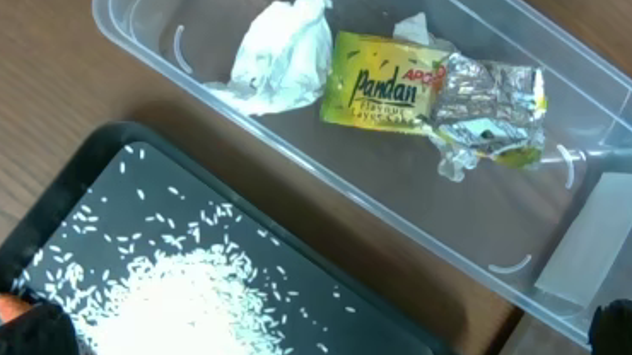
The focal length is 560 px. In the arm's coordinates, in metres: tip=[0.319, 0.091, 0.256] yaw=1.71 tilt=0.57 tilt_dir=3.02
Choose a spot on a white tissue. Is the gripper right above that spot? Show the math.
White tissue: pixel (282, 58)
Where the gripper would land: (258, 224)
Error right in the picture ≈ 0.010 m
Error up in the picture ≈ 0.099 m
Picture right, in the arm's axes = (cos(yaw), sin(yaw)) = (cos(1.71), sin(1.71)) = (-0.139, 0.990)
Picture up, in the arm's axes = (-sin(yaw), cos(yaw)) = (-0.990, -0.139)
Move = error right × picture right + error up × picture up = 0.010 × (-0.139, 0.990) + 0.099 × (-0.990, -0.139) = (-0.099, -0.004) m
Target = tip + move = (0.319, 0.091) + (-0.099, -0.004) = (0.220, 0.087) m
Length of the move = √((-0.099)² + (-0.004)²) = 0.099 m
Lined up (within 0.02 m)? 0.099 ≥ 0.02, so no
